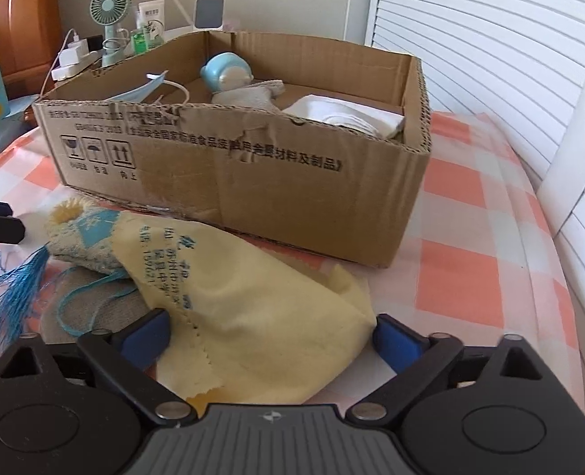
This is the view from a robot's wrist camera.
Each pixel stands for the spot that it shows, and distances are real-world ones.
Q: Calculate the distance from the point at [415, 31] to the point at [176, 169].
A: 63.2 centimeters
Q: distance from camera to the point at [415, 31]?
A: 55.5 centimeters
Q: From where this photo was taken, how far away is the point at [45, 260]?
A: 16.0 centimeters
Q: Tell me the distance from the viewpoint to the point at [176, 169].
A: 16.9 centimeters
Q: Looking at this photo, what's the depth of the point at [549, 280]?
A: 18.0 centimeters
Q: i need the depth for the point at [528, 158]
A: 32.4 centimeters
